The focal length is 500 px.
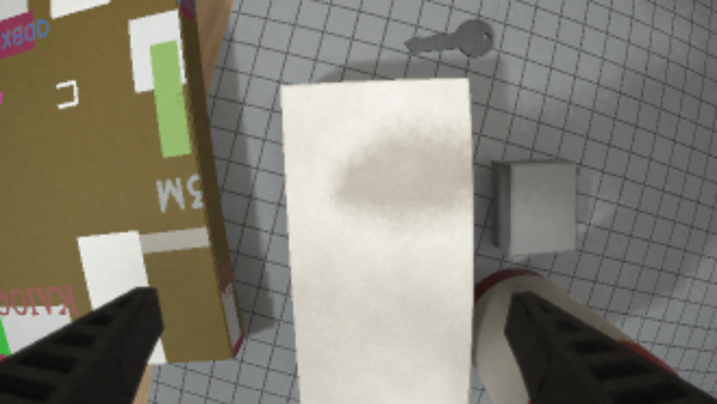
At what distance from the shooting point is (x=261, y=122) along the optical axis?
23.3 cm

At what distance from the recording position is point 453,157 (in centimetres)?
19.4

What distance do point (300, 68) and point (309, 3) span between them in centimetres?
3.3

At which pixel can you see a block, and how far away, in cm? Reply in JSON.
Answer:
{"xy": [533, 207], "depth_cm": 21.2}

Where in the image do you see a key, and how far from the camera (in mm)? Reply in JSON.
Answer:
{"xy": [457, 40], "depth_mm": 229}

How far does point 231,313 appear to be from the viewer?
227 mm

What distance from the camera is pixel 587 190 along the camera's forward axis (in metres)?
0.24

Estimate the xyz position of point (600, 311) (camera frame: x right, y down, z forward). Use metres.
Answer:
(0.134, 0.062, 0.251)

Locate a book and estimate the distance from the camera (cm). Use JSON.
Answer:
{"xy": [85, 137], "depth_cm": 20.4}

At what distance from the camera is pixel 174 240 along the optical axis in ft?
0.69

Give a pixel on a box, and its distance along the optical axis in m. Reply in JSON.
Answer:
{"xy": [381, 244], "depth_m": 0.198}

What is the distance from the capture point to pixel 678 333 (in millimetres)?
256

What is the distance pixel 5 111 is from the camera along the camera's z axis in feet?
0.66

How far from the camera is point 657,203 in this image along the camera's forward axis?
24.5 cm

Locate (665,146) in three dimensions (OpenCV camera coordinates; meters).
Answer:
(0.171, -0.028, 0.241)
